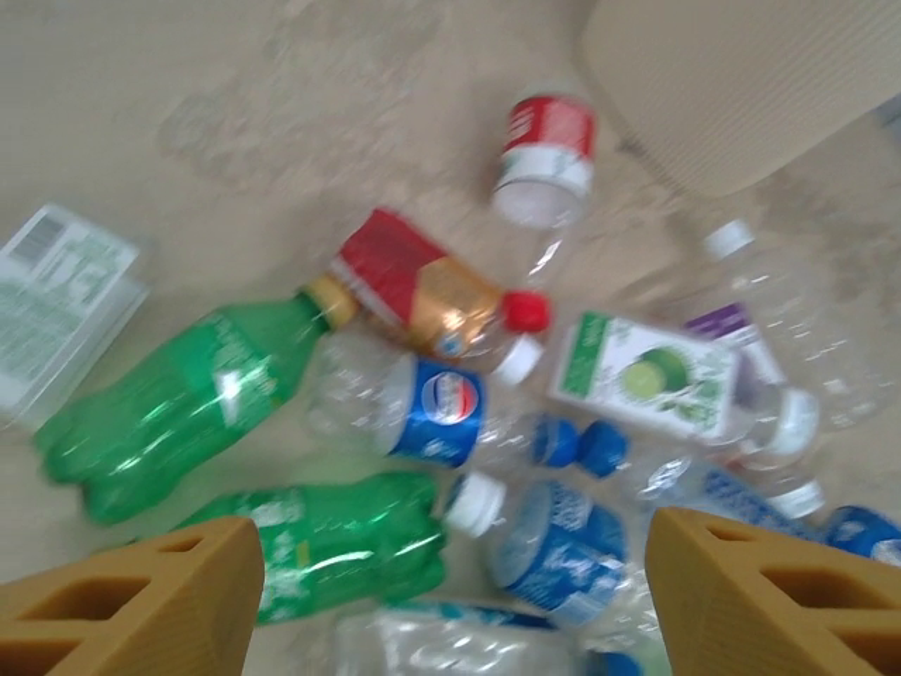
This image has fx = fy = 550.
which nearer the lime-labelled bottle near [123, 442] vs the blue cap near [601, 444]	the lime-labelled bottle
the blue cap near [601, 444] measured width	1.1 inches
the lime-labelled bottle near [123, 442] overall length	6.1 inches
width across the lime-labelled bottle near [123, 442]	2.2 inches
